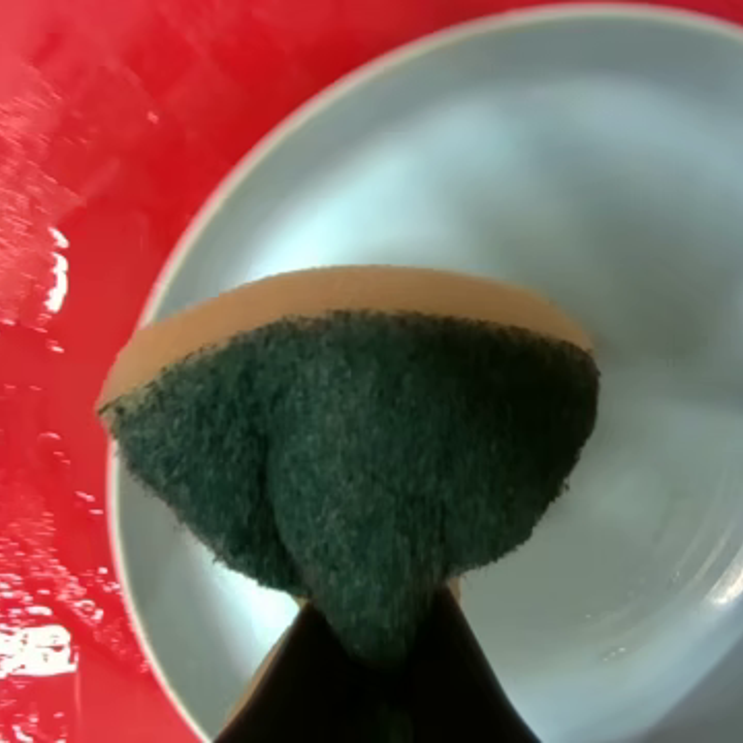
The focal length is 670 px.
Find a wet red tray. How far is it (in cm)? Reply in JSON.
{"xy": [15, 133], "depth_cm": 12.5}
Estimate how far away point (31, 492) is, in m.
0.141
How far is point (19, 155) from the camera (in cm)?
12.6
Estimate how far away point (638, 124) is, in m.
0.143
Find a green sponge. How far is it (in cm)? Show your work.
Position in the image: (353, 442)
Edges: (227, 563), (464, 320)
Size in pixels = √((464 − 227)² + (563 − 320)²) = 339 px
Actual size ≈ 3.9 cm
Distance from the camera = focal length × actual size / size in pixels = 670 × 3.9 / 339 = 7.7 cm
